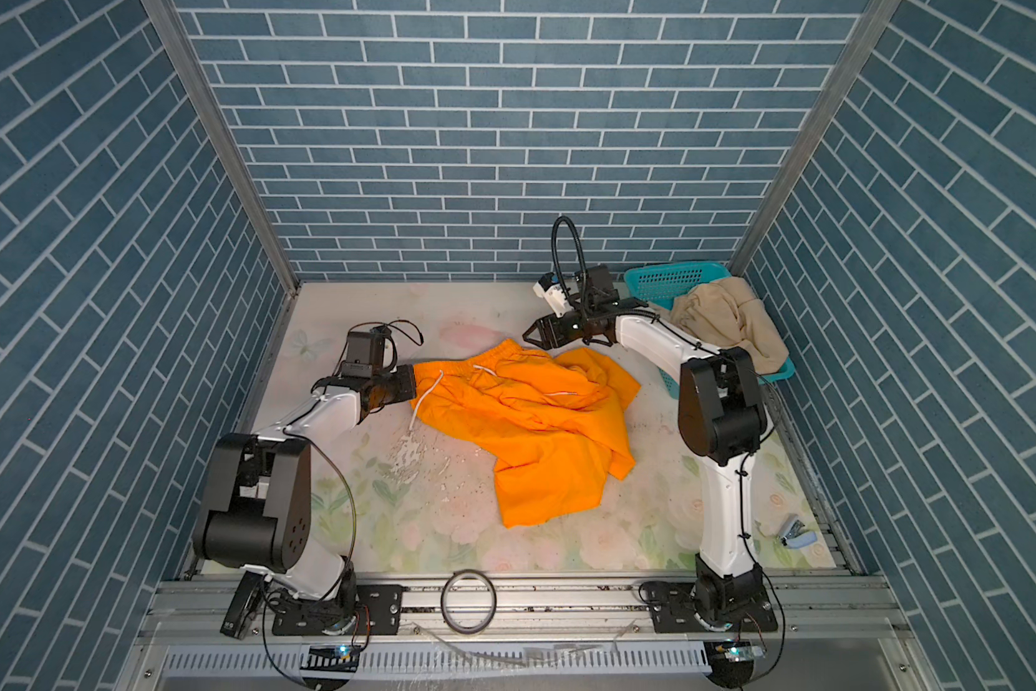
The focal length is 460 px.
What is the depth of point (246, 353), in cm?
106.8
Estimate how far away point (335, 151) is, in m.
0.997
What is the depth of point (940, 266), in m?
0.682
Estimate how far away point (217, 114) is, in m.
0.920
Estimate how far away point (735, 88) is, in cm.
89.8
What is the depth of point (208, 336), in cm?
92.2
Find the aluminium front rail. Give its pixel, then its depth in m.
(523, 636), 0.734 m
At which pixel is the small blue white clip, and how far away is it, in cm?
(796, 536), 81.0 cm
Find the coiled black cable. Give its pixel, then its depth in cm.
(485, 623), 73.3 cm
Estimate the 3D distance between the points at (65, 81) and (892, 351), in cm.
130.1
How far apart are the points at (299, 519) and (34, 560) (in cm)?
40.5
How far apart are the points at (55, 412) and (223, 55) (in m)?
0.668
